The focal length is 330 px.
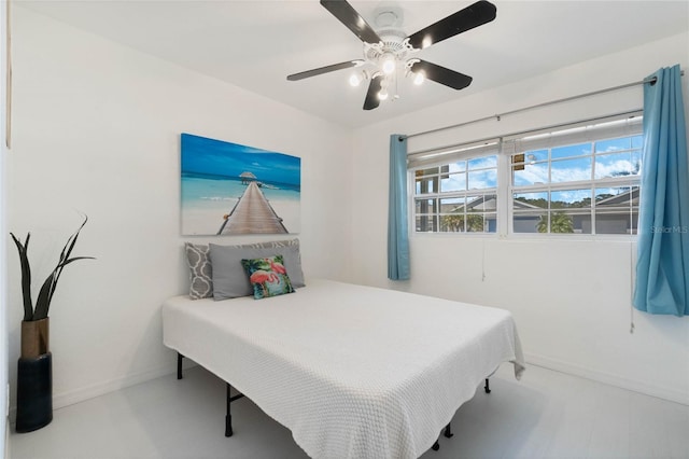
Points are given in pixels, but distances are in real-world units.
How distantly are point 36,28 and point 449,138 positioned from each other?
10.6 feet

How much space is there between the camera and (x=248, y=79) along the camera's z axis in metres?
2.83

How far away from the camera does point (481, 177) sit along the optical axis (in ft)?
10.6

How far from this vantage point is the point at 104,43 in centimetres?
226

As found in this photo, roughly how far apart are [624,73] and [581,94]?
10.4 inches

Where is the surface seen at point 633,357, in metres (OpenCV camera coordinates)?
(2.06, 0.91, 2.35)

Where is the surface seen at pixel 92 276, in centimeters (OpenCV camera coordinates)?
(-170, 32, 221)

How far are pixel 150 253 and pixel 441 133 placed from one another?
9.34 feet

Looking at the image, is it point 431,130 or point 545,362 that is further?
point 431,130

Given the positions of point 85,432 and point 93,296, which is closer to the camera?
point 85,432

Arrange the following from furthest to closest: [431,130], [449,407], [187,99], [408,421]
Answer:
1. [431,130]
2. [187,99]
3. [449,407]
4. [408,421]

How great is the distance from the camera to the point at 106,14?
2021 mm

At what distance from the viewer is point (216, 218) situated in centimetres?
282

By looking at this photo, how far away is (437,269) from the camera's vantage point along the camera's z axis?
337cm

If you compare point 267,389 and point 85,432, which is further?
point 85,432

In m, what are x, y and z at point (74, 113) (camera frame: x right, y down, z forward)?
(-1.76, -0.75, 2.14)

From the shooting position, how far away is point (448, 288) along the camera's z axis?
329cm

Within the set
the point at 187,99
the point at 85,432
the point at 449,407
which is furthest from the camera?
the point at 187,99

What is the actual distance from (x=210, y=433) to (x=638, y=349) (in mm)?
2893

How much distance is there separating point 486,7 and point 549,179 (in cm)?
189

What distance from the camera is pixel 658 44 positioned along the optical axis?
7.39 feet

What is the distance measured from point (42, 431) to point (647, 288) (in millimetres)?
3795

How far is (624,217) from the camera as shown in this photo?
2.49m
